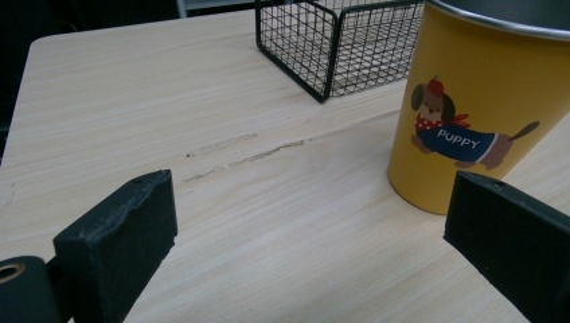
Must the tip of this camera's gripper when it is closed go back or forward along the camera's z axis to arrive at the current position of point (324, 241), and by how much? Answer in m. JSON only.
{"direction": "forward", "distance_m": 0.048}

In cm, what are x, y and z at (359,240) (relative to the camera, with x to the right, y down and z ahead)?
(4.2, 4.4, 16.2)

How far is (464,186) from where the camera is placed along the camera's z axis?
85mm

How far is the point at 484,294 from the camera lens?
0.461 ft

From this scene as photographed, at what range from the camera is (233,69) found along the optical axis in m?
0.317

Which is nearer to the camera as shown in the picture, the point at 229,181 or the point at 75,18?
the point at 229,181

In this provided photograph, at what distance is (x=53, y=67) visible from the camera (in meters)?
0.314

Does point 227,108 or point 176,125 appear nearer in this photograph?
point 176,125

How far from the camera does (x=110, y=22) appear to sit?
169.3 centimetres

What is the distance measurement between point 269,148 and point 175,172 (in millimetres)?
69

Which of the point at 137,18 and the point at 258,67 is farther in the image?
the point at 137,18

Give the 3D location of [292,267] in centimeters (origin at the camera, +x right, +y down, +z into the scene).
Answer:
(0.5, 5.5, 14.9)

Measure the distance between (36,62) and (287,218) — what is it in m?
0.347

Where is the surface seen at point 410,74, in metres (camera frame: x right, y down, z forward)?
(0.067, -0.045, 0.152)

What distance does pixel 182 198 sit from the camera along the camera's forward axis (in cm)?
18.2

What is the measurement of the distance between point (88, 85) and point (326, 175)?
0.830ft

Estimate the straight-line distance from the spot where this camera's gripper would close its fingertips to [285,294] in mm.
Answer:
64

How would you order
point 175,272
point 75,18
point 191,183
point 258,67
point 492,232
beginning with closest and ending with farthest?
point 492,232
point 175,272
point 191,183
point 258,67
point 75,18

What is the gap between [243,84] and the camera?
292 mm

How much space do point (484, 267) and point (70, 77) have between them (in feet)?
1.211

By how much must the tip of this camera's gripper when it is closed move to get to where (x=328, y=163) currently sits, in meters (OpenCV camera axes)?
(0.021, -0.005, 0.096)

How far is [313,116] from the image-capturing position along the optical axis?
0.252m

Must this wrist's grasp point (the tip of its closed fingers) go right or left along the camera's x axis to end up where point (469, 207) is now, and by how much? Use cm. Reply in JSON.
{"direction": "right", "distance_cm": 4.3}

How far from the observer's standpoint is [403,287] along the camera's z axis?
0.143 metres

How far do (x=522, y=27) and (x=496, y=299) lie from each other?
0.397 feet

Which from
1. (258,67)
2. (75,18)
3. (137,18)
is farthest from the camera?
(137,18)

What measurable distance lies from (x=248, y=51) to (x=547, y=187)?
311 millimetres
